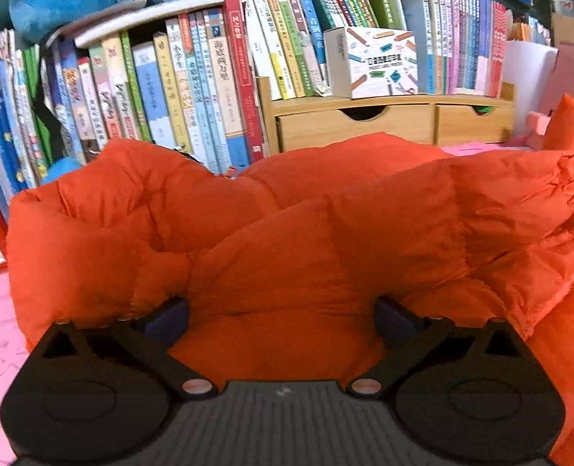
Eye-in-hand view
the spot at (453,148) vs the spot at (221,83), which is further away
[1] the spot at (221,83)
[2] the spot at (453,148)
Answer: 2
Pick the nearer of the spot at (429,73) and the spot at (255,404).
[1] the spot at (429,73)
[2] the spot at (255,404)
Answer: 2
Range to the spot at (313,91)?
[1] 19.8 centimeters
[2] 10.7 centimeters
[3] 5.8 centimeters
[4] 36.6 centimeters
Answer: 4
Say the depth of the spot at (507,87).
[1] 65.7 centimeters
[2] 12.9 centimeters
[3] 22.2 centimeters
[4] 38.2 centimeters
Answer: 4
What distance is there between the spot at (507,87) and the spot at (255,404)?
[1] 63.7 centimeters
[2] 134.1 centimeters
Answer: 1
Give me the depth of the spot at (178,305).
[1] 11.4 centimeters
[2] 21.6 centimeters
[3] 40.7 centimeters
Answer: 1
